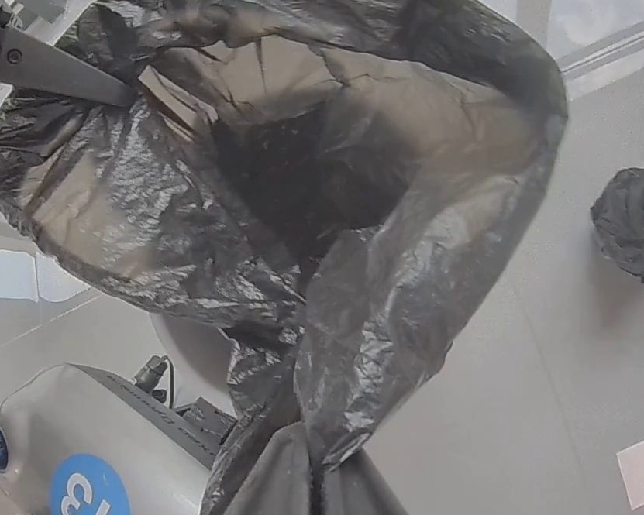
Input: Camera distance of the surface at (634, 206)?
Output: around 25.5 cm
Input: What's the camera's distance to the surface at (580, 392)?
Output: around 35.1 cm
Input: Give me the range from the camera to the surface at (421, 474).
Output: around 39.6 cm
Input: The surface at (109, 506) closer than the surface at (593, 259)? Answer yes or no.
Output: yes
Input: How much distance separates the camera from the surface at (546, 367)?
Output: around 36.7 cm
Input: distance from the surface at (421, 474) to the surface at (468, 436)?
Output: around 6.5 cm
